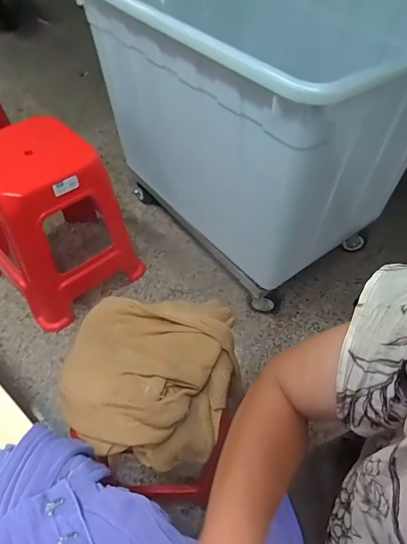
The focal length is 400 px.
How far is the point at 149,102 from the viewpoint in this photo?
3.733 feet

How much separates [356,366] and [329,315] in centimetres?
107.2

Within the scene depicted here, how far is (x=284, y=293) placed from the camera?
1367mm

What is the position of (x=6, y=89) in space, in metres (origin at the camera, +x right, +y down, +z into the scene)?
(-0.898, -0.831, 1.884)

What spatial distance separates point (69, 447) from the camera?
436 millimetres

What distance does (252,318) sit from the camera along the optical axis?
1326 millimetres

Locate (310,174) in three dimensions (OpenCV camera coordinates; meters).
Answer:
(0.265, -0.242, 0.991)

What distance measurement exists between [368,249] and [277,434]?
1.232 m

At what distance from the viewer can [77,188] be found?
107.7cm

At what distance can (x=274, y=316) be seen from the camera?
4.352ft

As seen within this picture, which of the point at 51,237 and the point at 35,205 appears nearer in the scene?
the point at 35,205

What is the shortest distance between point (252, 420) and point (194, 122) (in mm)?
833

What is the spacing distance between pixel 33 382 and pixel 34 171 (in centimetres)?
60.9

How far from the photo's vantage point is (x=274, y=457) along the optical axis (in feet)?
1.143

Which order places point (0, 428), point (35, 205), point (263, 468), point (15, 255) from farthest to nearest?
1. point (15, 255)
2. point (35, 205)
3. point (0, 428)
4. point (263, 468)

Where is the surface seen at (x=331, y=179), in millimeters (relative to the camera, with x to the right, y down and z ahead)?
(344, -248, 1072)

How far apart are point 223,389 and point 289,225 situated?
0.645 m

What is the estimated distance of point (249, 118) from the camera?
2.758ft

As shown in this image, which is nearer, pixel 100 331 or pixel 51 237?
pixel 100 331

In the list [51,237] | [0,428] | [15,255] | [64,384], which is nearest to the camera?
[0,428]

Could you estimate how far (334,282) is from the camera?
54.82 inches

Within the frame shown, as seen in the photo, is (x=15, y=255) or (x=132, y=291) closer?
(x=15, y=255)

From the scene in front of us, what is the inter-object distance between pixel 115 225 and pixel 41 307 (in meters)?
0.346
